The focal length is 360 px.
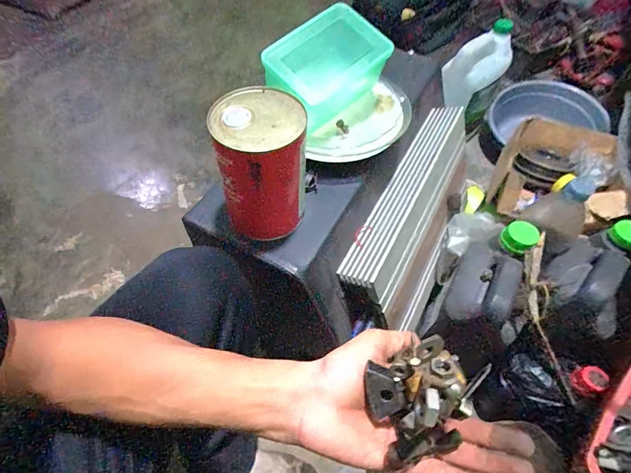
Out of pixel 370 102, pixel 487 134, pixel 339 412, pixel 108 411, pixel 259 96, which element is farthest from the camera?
pixel 487 134

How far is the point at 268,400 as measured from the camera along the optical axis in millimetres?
265

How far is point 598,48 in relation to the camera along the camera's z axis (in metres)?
1.238

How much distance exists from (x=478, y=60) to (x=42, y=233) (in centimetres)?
117.2

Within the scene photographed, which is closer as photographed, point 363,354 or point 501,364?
point 363,354

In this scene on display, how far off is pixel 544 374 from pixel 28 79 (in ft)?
5.422

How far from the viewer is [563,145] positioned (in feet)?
2.709

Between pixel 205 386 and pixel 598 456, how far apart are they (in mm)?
444

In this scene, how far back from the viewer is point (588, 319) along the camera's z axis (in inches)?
21.48

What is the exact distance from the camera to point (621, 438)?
43.8 cm

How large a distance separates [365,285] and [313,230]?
9.8cm

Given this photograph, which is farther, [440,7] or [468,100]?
[440,7]

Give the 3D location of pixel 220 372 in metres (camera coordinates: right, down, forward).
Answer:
(-0.076, 0.107, 0.280)

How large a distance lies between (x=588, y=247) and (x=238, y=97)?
561 mm

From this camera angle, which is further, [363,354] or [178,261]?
[178,261]

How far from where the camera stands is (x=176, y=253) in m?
0.396

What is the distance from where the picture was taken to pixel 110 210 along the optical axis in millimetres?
1028

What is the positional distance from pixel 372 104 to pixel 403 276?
26.6 cm

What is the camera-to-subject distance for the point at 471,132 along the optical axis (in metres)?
1.141

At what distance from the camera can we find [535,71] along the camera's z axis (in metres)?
1.298

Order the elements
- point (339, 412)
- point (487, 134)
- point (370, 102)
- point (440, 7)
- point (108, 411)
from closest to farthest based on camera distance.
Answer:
point (339, 412) < point (108, 411) < point (370, 102) < point (487, 134) < point (440, 7)

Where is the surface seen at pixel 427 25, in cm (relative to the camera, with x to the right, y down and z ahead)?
(38.7, -74.5, 133.5)

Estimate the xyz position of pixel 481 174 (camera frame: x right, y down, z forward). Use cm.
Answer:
(47.6, -18.1, 110.5)
